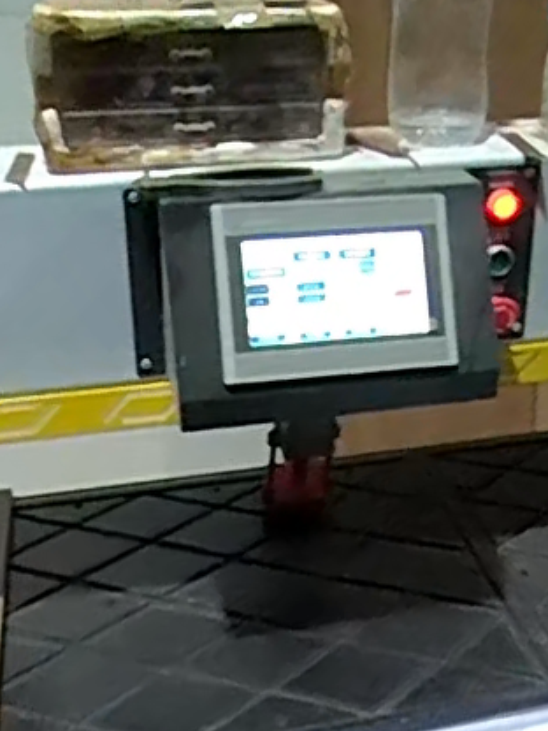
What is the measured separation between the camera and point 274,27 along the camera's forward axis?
802mm

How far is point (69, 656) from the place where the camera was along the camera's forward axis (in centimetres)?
98.2

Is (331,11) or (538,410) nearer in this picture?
(331,11)

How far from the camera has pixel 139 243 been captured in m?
0.852

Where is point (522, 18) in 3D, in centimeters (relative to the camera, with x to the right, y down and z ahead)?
(25.1, -35.0, 97.1)

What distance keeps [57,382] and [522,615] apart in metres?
0.528

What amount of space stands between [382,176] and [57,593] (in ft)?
1.897

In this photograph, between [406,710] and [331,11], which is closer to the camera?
[331,11]

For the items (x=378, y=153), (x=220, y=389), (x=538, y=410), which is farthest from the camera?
(x=538, y=410)

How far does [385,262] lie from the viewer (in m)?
0.819

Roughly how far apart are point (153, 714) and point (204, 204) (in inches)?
18.27

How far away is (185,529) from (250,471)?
0.103 meters

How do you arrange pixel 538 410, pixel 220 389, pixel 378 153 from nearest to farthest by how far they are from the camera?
pixel 220 389, pixel 378 153, pixel 538 410

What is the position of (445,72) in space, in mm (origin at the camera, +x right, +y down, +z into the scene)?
(161, -276, 913)

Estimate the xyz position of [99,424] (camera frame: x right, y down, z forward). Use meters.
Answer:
(-0.159, 0.053, 0.911)

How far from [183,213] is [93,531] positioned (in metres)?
0.509

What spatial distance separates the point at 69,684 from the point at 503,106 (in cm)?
73.5

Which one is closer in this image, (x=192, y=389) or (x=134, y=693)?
(x=192, y=389)

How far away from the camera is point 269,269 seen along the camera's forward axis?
0.811 meters

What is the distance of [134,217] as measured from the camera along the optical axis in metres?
0.840

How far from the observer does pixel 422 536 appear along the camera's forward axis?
1108 mm

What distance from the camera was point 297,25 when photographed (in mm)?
807

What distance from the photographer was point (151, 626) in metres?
1.031
